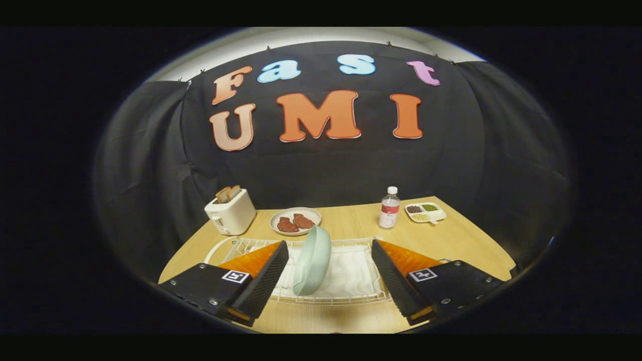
- Is the white toaster at (231,213) less than 68 cm out from the lens?
- yes
- In this picture, how far from the camera is the white cloth at (351,276)?
- around 35.0 cm
- Looking at this photo, what's the depth of the spot at (233,90)?
- around 59.6 cm
- Which one is closer to the lens, the spot at (451,225) or the spot at (421,157), in this image?
- the spot at (451,225)
- What distance separates the bottle at (389,208) from the camera?
- around 48.4 cm
